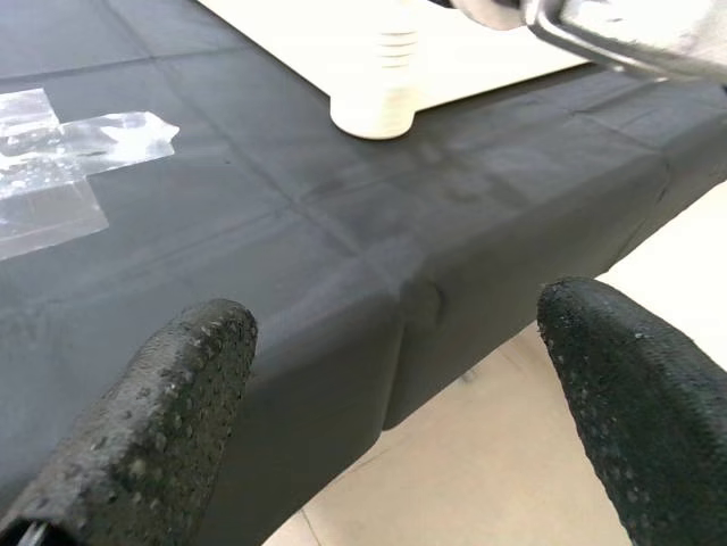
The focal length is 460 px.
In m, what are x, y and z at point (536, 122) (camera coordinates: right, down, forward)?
(0.117, -0.105, 0.314)

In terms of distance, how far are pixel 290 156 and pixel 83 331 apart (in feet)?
0.448

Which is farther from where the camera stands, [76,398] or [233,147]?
[233,147]

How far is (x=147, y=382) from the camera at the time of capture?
6.5 centimetres

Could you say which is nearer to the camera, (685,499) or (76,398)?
(685,499)

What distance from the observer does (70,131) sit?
0.792 ft

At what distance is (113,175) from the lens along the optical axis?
0.725 ft

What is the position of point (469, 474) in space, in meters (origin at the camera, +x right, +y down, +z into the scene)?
(0.187, 0.364, 0.832)

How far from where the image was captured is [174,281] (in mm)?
182

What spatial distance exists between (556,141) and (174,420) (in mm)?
299

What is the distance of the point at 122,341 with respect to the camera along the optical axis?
160 millimetres

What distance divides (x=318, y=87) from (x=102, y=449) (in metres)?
0.295

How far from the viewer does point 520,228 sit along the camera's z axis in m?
0.242

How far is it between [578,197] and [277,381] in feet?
0.675

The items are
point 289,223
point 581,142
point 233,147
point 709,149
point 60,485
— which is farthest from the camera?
point 709,149

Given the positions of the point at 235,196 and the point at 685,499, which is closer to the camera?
the point at 685,499

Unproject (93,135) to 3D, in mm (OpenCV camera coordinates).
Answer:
(-145, -73, 241)

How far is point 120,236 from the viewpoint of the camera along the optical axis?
194 millimetres

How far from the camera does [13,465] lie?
128 millimetres

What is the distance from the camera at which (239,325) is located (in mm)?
90

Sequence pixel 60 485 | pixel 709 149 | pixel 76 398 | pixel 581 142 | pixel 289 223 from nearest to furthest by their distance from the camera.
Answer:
pixel 60 485, pixel 76 398, pixel 289 223, pixel 581 142, pixel 709 149

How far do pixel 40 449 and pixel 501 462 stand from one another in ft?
2.801

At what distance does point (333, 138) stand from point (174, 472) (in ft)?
0.760
